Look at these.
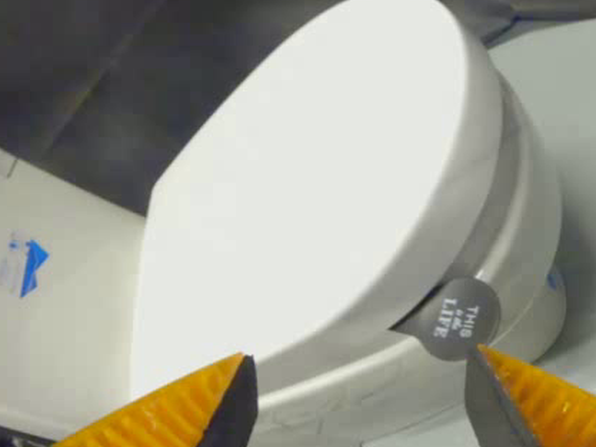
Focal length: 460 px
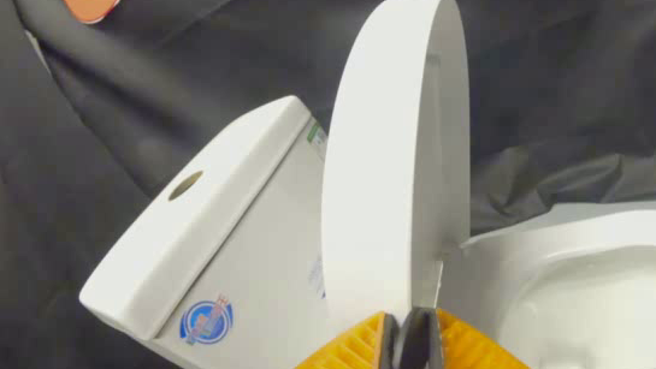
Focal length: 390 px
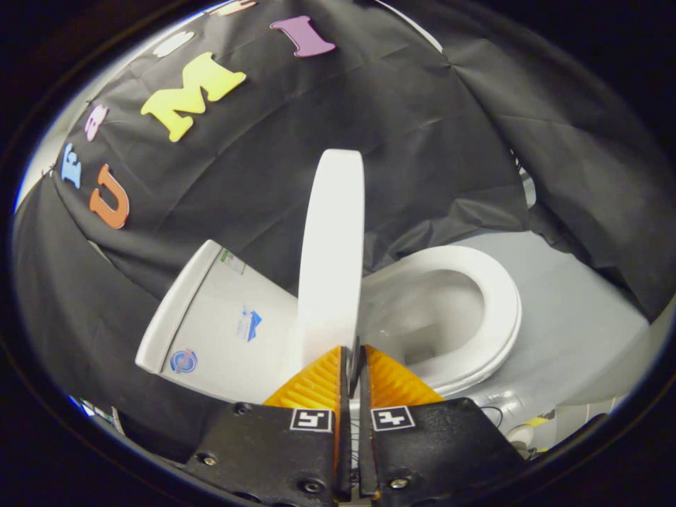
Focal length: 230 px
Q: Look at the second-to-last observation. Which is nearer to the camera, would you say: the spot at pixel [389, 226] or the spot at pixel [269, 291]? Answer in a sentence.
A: Of the spot at pixel [389, 226] and the spot at pixel [269, 291], the shallower in depth is the spot at pixel [389, 226].
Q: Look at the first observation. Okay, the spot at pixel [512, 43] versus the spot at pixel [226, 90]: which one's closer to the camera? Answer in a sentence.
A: Out of the spot at pixel [512, 43] and the spot at pixel [226, 90], closest to the camera is the spot at pixel [512, 43].
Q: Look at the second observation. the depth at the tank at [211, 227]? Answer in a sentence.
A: The z-distance from the camera to the tank at [211, 227] is 12.9 in.
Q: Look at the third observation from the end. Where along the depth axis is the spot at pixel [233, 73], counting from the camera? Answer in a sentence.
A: The camera depth at the spot at pixel [233, 73] is 39.7 in.
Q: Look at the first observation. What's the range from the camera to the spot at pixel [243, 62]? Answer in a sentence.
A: The distance from the camera to the spot at pixel [243, 62] is 39.0 in.
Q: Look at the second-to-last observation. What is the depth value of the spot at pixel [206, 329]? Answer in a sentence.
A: From the lens, the spot at pixel [206, 329] is about 11.6 in away.
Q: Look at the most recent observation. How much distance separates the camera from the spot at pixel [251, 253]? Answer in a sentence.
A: Looking through the camera, the spot at pixel [251, 253] is about 42.9 in away.
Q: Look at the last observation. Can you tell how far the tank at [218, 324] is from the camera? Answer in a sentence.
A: Measured from the camera, the tank at [218, 324] is 14.8 in away.
